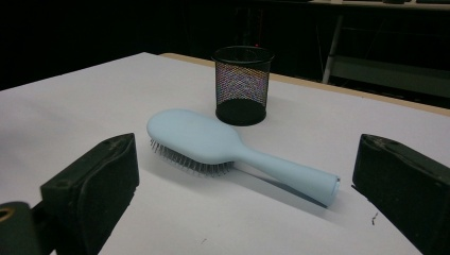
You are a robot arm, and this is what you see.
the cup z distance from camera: 311 mm
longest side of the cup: 127 mm
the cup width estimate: 75 mm
